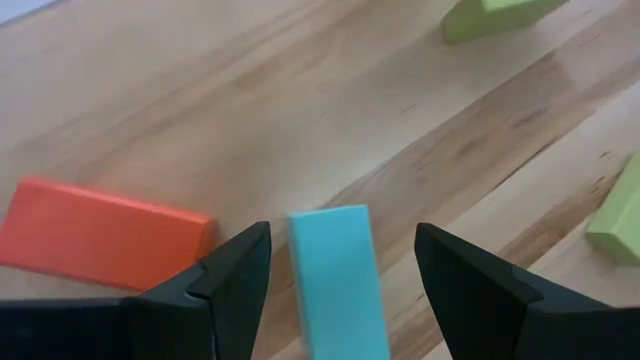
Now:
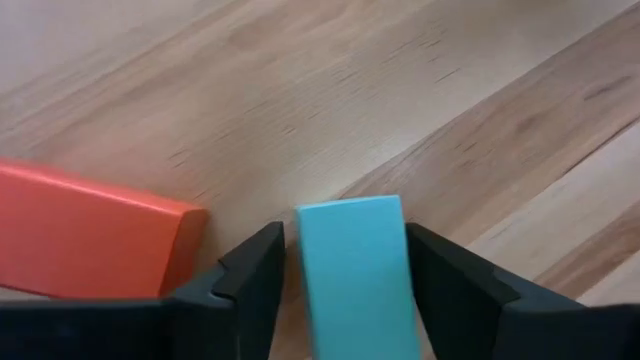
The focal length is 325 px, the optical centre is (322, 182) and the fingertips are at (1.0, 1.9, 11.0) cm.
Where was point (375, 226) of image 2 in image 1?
[349, 231]
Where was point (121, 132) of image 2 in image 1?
[148, 158]
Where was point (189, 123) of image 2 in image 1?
[203, 150]
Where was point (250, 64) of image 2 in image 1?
[252, 102]
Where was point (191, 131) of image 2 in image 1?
[205, 156]
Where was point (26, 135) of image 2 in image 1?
[72, 161]
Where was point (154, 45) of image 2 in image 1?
[173, 89]
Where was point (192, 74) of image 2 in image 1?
[204, 111]
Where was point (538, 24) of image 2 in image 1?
[475, 68]
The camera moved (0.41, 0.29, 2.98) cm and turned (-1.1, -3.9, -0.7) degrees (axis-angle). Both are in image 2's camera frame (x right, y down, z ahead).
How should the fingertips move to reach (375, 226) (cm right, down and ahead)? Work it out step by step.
Same point in image 1: (349, 231)
Lens distortion: small
With the camera's turn undone = (349, 231) rotated by (1.1, 3.9, 0.7) degrees = (371, 225)
Disparity in x = 371 − 375 = -4 px, too small to triangulate
Depth by eye ≈ 9.0 cm
Right of the camera = (x − centre x) × depth / focal length = (375 − 322) × 9.0 / 325 = 1.5 cm
Down from the camera = (y − centre y) × depth / focal length = (226 − 182) × 9.0 / 325 = 1.2 cm
Offset = (right, down, depth) − fingertips = (1.5, 1.2, 9.0) − (1.0, 1.9, 11.0) = (0.5, -0.7, -2.0) cm
Would the fingertips close on that exact spot? maybe
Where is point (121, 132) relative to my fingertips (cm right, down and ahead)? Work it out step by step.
Same point in image 1: (148, 158)
Lens distortion: small
With the camera's turn undone = (148, 158) rotated by (1.1, 3.9, 0.7) degrees = (176, 151)
Disparity in x = 176 − 121 = 55 px
Pixels from centre = 176 − 322 = -146 px
Depth = (focal length × move right − pixels from centre × move ahead) / disparity = (325 × 0.41 − (-146) × 2.98) / 55 = (133.25 − (-435.08)) / 55 = 568.33 / 55 = 10.3 cm
Right of the camera = (x − centre x) × depth / focal length = (121 − 322) × 10.3 / 325 = -6.4 cm
Down from the camera = (y − centre y) × depth / focal length = (132 − 182) × 10.3 / 325 = -1.6 cm
Offset = (right, down, depth) − fingertips = (-6.4, -1.6, 10.3) − (1.0, 1.9, 11.0) = (-7.4, -3.5, -0.7) cm
Would the fingertips close on that exact spot? no
